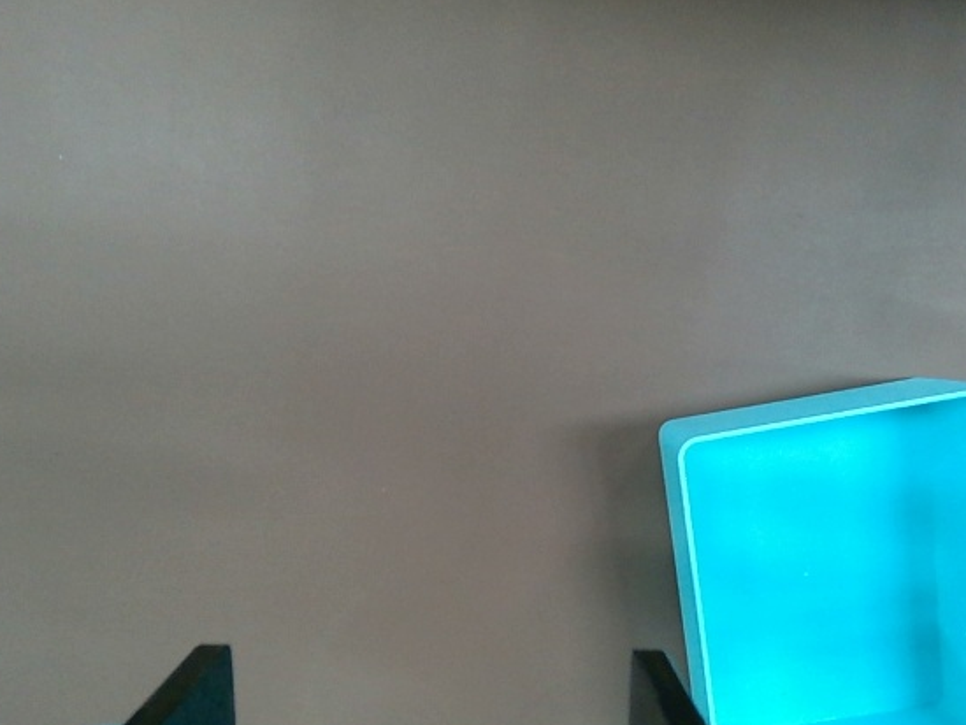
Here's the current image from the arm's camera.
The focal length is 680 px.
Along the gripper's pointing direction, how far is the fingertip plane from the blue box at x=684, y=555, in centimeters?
about 33.6 cm
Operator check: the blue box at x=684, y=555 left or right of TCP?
right
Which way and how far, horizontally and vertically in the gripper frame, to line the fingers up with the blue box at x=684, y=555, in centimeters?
right 16.4 cm; down 8.3 cm
